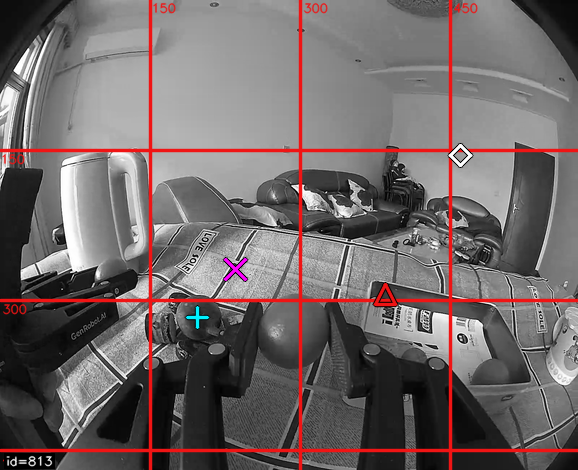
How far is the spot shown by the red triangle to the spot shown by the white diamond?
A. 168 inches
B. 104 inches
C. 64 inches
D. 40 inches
A. 168 inches
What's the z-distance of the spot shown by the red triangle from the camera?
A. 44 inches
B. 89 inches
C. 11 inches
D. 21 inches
C. 11 inches
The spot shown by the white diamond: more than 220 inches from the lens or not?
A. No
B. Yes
A. No
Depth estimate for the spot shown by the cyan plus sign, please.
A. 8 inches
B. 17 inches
A. 8 inches
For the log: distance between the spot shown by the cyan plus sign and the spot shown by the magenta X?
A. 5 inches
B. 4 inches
A. 5 inches
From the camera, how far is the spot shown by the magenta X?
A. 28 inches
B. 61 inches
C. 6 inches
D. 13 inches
D. 13 inches
